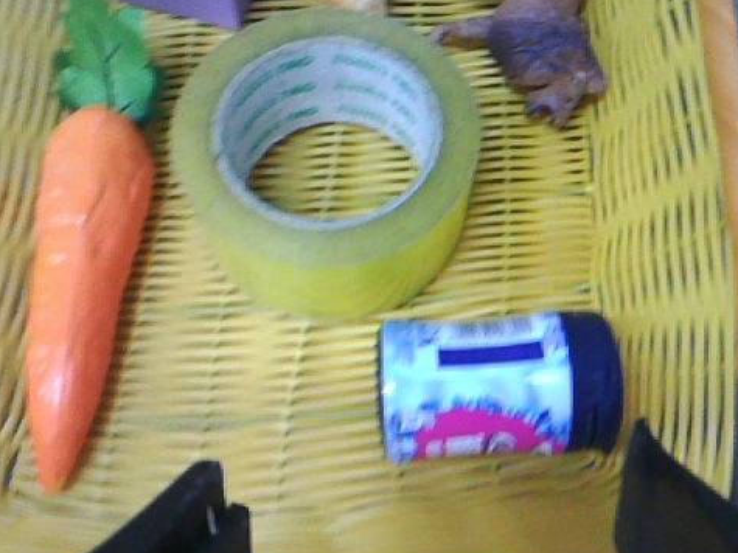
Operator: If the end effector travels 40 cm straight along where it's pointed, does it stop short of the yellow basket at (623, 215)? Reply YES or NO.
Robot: NO
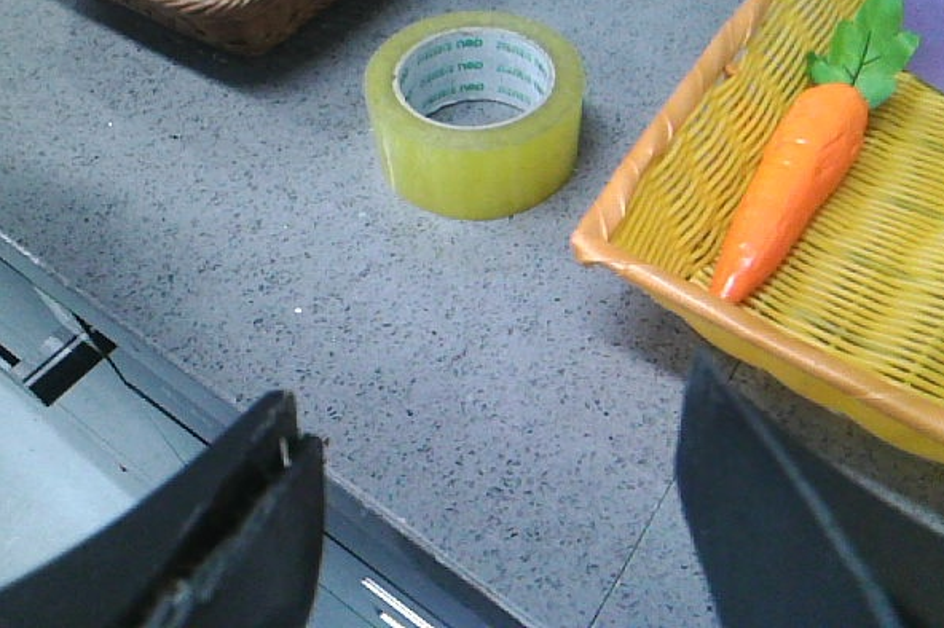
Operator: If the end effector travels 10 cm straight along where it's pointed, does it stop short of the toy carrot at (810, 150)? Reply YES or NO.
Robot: YES
